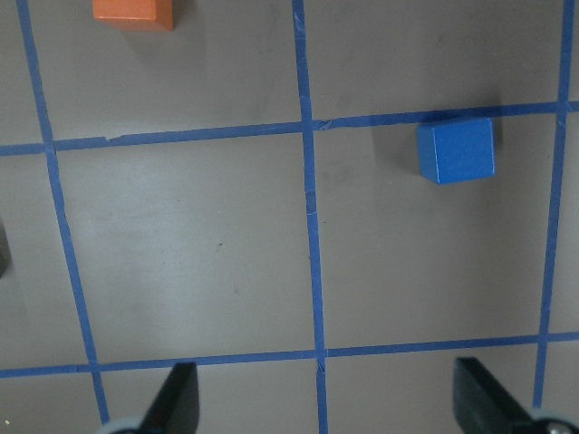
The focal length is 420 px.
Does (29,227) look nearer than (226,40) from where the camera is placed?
No

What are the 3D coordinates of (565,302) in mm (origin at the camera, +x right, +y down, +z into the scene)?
(285, 88, 431)

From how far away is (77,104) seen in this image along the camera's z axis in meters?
0.388

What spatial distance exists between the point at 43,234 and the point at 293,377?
29.5 cm

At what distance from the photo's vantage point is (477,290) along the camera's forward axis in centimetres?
42.9

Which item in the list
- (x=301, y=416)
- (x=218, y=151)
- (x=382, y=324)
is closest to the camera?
(x=218, y=151)

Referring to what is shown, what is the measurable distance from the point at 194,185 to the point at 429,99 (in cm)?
23.3

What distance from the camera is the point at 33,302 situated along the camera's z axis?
1.434 ft

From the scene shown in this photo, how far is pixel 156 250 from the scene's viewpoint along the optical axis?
422mm

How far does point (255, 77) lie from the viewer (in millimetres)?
381

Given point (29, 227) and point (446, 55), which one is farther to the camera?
point (29, 227)

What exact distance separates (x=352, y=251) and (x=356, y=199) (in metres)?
0.053

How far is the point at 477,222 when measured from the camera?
412mm

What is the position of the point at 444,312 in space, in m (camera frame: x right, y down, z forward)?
(0.160, 0.099, 0.435)

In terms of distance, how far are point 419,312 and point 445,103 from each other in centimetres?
20.9

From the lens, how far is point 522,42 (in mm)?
371

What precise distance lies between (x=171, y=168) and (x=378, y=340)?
27.4 centimetres

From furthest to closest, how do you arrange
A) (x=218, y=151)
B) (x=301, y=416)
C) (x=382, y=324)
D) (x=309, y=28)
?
(x=301, y=416), (x=382, y=324), (x=218, y=151), (x=309, y=28)

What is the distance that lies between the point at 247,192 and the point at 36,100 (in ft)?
0.692

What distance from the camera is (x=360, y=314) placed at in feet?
1.434

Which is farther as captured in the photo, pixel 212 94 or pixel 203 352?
pixel 203 352

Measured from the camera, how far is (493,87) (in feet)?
1.249

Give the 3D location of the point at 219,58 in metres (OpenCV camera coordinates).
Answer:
(-0.062, -0.142, 0.377)
